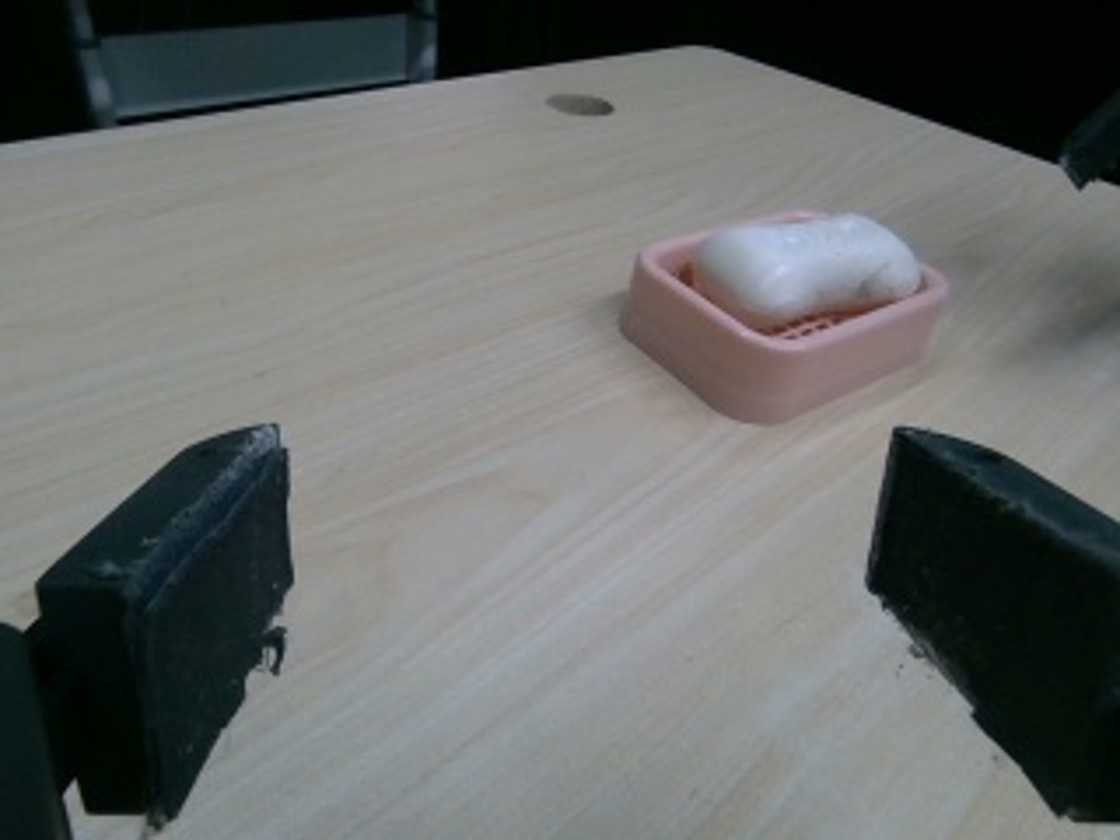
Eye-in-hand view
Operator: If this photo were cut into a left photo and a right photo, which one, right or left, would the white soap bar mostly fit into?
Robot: Right
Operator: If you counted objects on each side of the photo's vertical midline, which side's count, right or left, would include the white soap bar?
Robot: Right
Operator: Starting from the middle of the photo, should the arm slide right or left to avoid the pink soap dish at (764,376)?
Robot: Left
